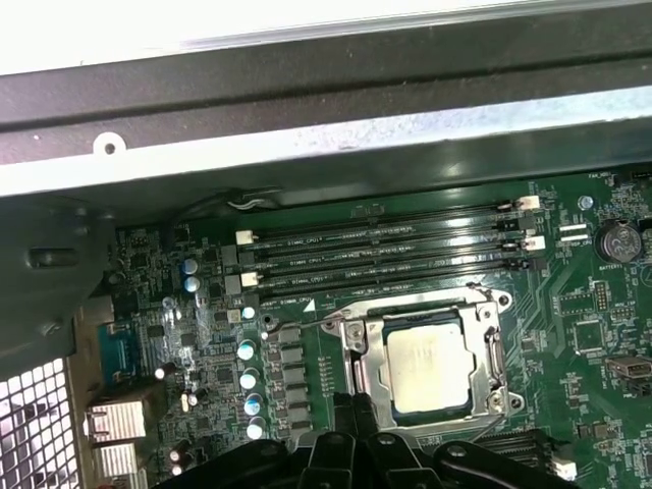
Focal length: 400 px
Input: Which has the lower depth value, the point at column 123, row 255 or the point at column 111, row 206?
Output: The point at column 111, row 206
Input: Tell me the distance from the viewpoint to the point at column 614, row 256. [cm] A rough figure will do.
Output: About 21 cm
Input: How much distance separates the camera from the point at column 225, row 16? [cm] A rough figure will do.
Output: About 23 cm
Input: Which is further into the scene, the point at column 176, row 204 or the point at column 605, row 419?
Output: The point at column 605, row 419
